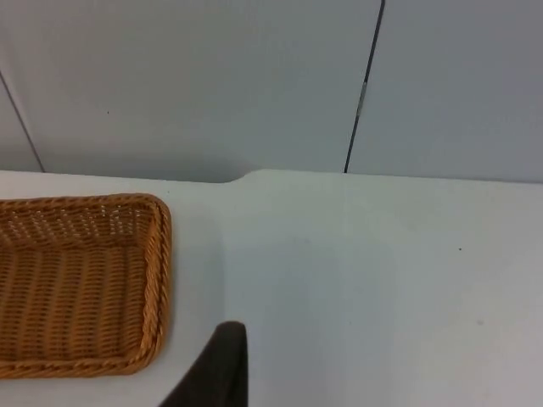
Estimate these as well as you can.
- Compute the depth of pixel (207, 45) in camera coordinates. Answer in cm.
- 52.9 cm.
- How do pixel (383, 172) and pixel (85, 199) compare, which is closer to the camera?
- Pixel (85, 199).
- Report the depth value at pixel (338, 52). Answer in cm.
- 52.8 cm.
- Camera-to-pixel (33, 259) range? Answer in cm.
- 55.9 cm.
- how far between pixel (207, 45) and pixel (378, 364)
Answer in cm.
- 36.3 cm.
